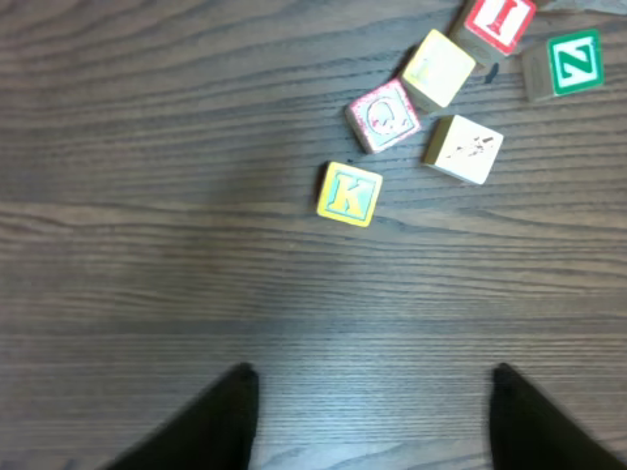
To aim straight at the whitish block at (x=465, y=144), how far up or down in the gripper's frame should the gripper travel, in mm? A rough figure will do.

15 millimeters up.

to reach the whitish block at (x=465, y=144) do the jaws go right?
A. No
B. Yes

B. Yes

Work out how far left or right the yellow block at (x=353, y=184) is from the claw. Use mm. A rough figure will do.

7 millimeters left.

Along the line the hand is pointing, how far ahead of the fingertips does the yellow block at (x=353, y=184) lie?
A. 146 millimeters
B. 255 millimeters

A. 146 millimeters

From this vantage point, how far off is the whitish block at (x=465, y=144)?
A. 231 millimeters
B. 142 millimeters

A. 231 millimeters

